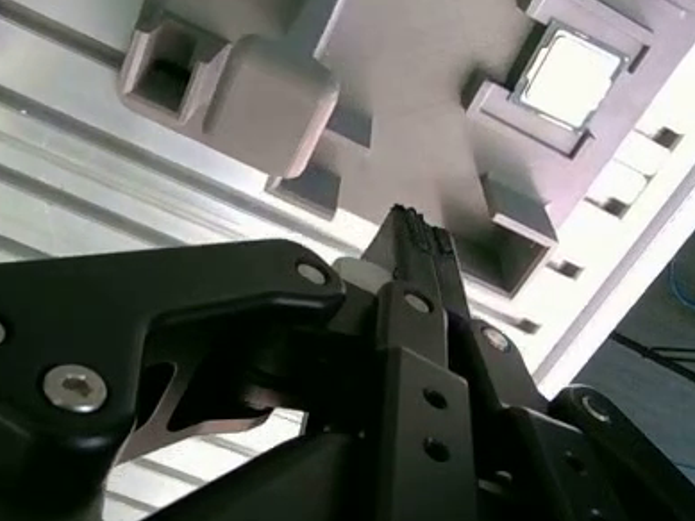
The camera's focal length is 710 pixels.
1. How much distance separates the camera from pixel (84, 250)?
approx. 376 mm
2. I need the actual distance from pixel (104, 316) to pixel (672, 511), not the on-screen one.
approx. 82 mm
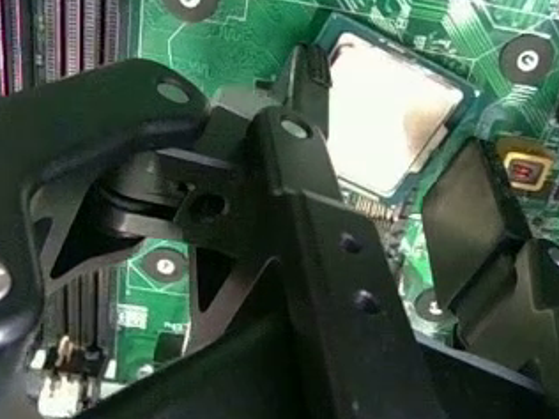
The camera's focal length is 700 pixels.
3. How much distance separates the camera from pixel (404, 13)?
approx. 147 mm
4. I need the actual distance from pixel (174, 158) to pixel (404, 13), not the on-screen one.
approx. 69 mm
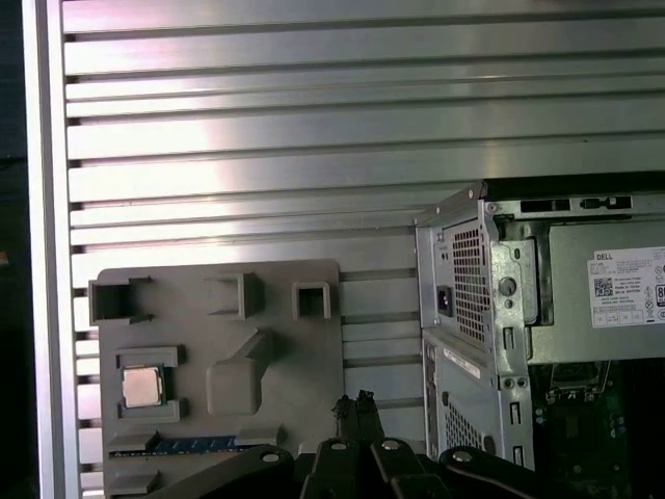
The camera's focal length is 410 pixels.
5. How much distance separates the camera from pixel (610, 338)?
approx. 224 mm
6. I need the actual distance from pixel (87, 141) to pixel (610, 338), not the on-screen one.
approx. 439 mm
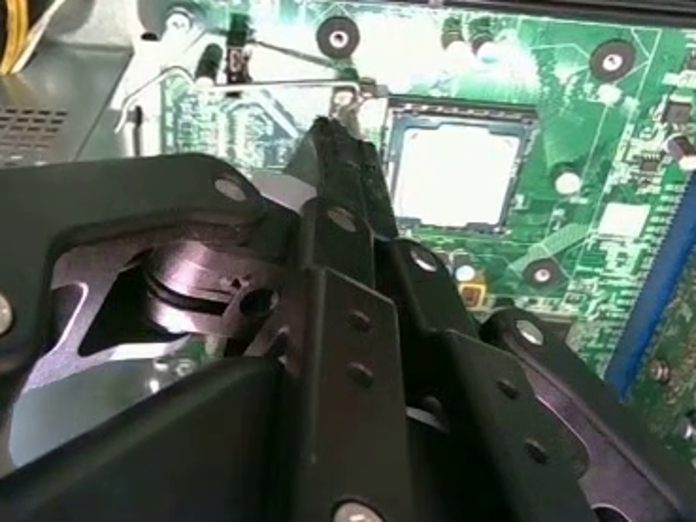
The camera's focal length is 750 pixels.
7. How much distance separates the camera from pixel (587, 472)?
approx. 109 mm
8. I need the actual distance from pixel (168, 325) to pixel (400, 308), not the on-screen one.
approx. 36 mm
